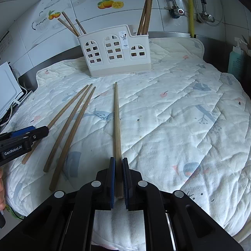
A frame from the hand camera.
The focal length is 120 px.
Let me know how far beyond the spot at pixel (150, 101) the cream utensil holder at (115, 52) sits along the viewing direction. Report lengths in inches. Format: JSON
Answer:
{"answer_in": 3.1}
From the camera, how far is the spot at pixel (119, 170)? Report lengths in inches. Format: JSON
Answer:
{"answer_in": 4.6}
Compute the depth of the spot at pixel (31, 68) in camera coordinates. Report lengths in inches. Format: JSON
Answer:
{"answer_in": 17.7}
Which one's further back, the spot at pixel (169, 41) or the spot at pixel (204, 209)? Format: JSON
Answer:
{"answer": "spot at pixel (169, 41)"}
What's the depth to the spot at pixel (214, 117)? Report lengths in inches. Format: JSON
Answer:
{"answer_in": 5.8}
